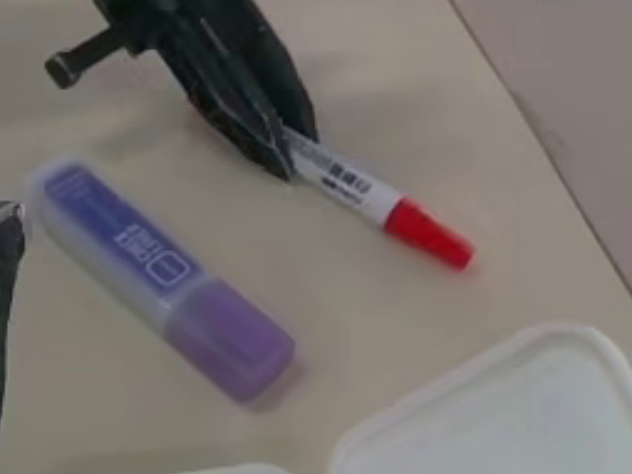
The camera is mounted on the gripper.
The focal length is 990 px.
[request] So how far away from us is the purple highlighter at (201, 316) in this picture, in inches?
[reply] The depth is 12.1 in.
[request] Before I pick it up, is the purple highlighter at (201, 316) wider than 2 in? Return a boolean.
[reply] False
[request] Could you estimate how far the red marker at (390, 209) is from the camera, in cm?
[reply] 35.9 cm from the camera.
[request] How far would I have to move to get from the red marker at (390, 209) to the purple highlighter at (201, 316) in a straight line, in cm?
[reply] The distance is about 8.7 cm.
